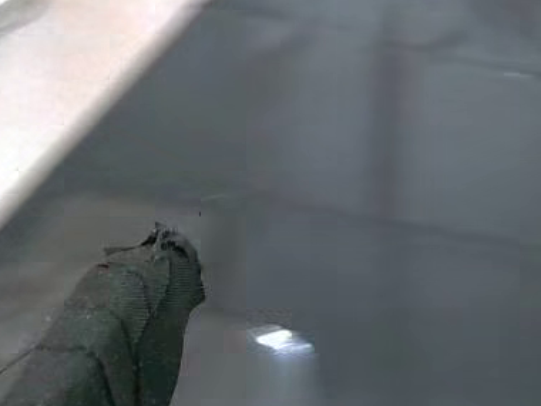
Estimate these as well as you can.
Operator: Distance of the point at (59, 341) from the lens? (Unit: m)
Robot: 0.070 meters
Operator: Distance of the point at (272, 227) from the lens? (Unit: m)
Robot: 0.249 meters
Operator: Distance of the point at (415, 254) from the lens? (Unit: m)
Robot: 0.242 meters
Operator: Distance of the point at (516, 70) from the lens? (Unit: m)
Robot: 0.395 meters
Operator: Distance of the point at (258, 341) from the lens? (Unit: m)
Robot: 0.205 meters
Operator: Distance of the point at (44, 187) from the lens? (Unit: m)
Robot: 0.261 meters
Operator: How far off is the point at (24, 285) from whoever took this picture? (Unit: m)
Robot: 0.219 meters
